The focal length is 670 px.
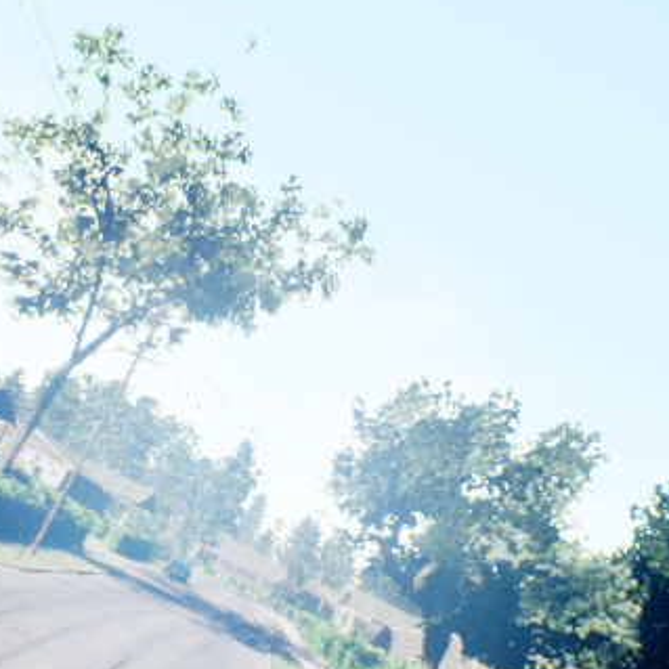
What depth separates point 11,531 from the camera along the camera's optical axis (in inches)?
1037

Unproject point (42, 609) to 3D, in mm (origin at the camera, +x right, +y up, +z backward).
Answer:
(-7419, -7028, -15576)

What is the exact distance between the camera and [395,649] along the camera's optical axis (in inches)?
2639

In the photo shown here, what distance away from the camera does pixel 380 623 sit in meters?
74.7

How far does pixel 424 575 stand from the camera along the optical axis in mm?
24930

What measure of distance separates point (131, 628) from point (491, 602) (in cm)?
1366

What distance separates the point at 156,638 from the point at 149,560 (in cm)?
4293

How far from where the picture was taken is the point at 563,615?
2367 cm

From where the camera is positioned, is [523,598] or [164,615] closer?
[523,598]

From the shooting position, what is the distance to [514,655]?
2647 cm

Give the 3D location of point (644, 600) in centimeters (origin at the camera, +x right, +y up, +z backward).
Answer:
(2737, -2434, -6153)

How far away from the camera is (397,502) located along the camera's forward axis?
83.9 feet

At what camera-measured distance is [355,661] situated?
29.2 metres

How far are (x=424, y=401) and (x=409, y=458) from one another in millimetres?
2381

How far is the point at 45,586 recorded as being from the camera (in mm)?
19014

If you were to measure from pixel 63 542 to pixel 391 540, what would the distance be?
730 inches

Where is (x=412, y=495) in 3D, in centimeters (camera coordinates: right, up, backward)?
(277, -621, -2507)

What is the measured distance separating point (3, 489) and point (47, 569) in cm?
405

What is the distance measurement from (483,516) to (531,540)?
2.80 meters
